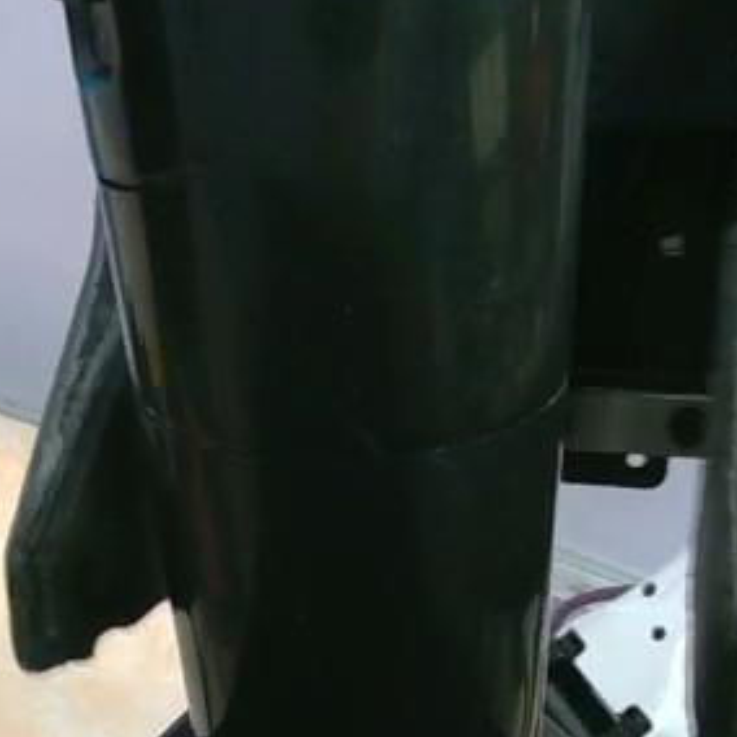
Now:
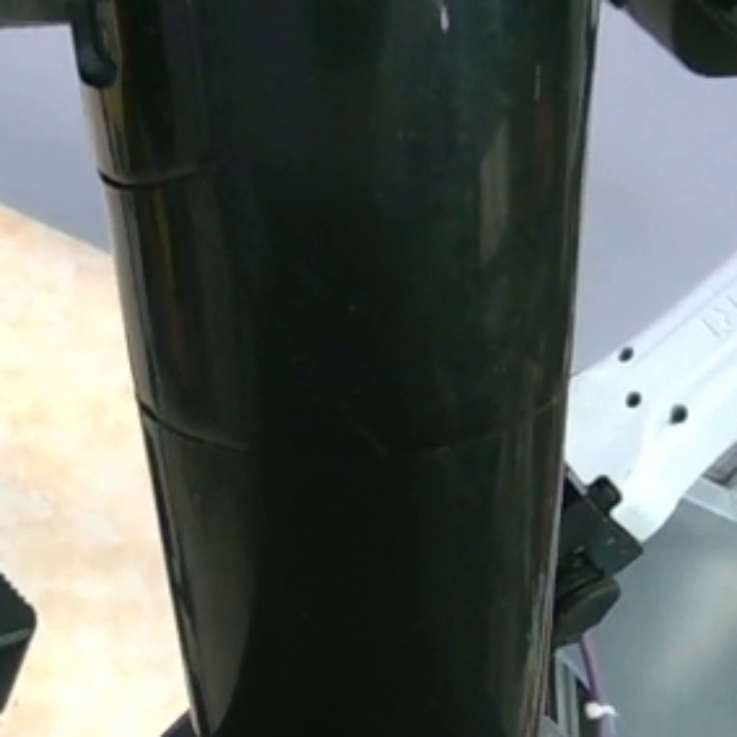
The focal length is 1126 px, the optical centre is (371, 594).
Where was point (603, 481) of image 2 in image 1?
[634, 710]
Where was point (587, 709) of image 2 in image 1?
out of view
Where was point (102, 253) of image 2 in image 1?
hidden
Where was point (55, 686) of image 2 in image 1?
out of view
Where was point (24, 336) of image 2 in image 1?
hidden
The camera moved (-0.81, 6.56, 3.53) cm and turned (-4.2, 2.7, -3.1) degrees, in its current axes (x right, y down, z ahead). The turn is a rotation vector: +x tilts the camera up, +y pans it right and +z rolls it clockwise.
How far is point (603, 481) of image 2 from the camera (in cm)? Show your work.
Match in image 1: (634, 710)
Lens distortion: small
Corrected for the turn = (634, 710) rotated by (4.2, -2.7, 3.1) degrees = (573, 639)
Parallax in y = 639 - 481 = 158 px
Pixels from centre = 639 - 594 = 45 px
Depth = (focal length * move down - pixels from centre * move ahead) / parallax = (1126 * 6.56 - 45 * 3.53) / 158 = (7386.56 - 158.85) / 158 = 7227.71 / 158 = 45.7 cm
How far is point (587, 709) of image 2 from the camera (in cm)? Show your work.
Match in image 1: out of view, so can't triangulate
Depth ≈ 60.6 cm
